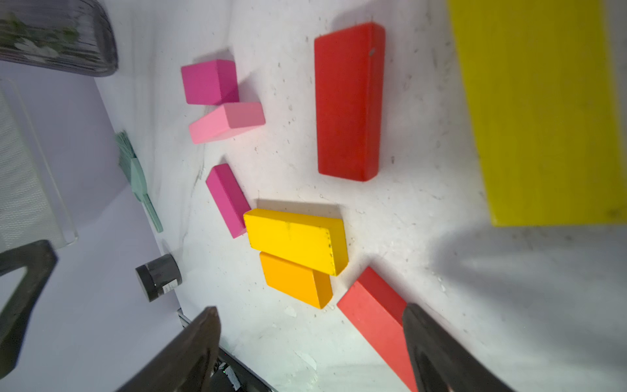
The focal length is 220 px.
Centering the tool tip on the long yellow block at (303, 238) calls for a sideways translation of 5 mm left.
The planar move that aligns the end effector with the light pink block at (233, 119) is 49 mm left and 64 mm up.
The separation between the fingertips and the red block at (349, 51) measures 106 mm.
The remaining forward travel before the fingers are even with the long yellow block at (303, 238) is 52 mm.
